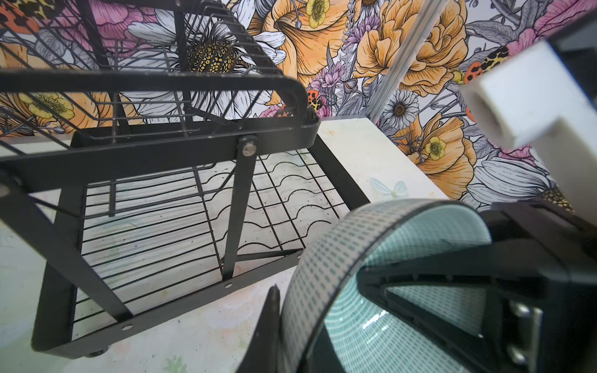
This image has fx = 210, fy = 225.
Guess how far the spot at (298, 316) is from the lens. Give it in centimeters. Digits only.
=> 6.1
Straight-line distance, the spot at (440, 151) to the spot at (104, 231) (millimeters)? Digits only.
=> 789
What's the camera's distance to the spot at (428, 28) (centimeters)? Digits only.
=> 58.5
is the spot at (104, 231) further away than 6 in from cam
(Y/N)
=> Y
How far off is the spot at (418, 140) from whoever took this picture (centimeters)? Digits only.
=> 66.8
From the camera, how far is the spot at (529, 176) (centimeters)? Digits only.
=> 47.1
